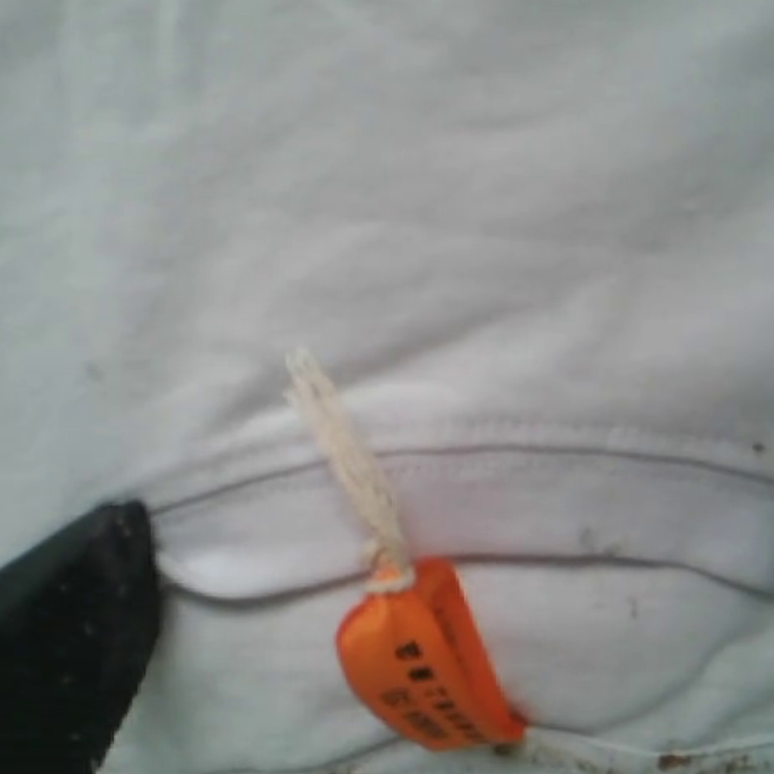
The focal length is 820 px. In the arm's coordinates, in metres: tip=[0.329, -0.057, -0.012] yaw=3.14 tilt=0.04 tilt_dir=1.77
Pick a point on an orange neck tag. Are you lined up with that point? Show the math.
Orange neck tag: pixel (428, 654)
Spot straight below the gripper: (477, 559)
Offset right in the image ~ -0.007 m
Offset up in the image ~ 0.002 m
Image right, in the arm's axes = (cos(yaw), sin(yaw)) = (cos(3.14), sin(3.14)) = (-1.000, 0.002)
Image up, in the arm's axes = (-sin(yaw), cos(yaw)) = (-0.002, -1.000)
Move = offset right * image right + offset up * image up = -0.007 * (-1.000, 0.002) + 0.002 * (-0.002, -1.000) = (0.007, -0.002) m
Goal = tip + move = (0.329, -0.057) + (0.007, -0.002) = (0.336, -0.059) m
Length of the move = sqrt(0.007**2 + (-0.002)**2) = 0.007 m
Lined up (within 0.02 m)? 0.007 < 0.02, so yes
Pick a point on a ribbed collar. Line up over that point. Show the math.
Ribbed collar: pixel (520, 496)
Spot straight below the gripper: (477, 559)
Offset right in the image ~ 0.006 m
Offset up in the image ~ 0.009 m
Image right, in the arm's axes = (cos(yaw), sin(yaw)) = (cos(3.14), sin(3.14)) = (-1.000, 0.002)
Image up, in the arm's axes = (-sin(yaw), cos(yaw)) = (-0.002, -1.000)
Move = offset right * image right + offset up * image up = 0.006 * (-1.000, 0.002) + 0.009 * (-0.002, -1.000) = (-0.006, -0.009) m
Goal = tip + move = (0.329, -0.057) + (-0.006, -0.009) = (0.323, -0.066) m
Length of the move = sqrt((-0.006)**2 + (-0.009)**2) = 0.011 m
Lined up before moving (within 0.02 m)? 0.011 < 0.02, so yes
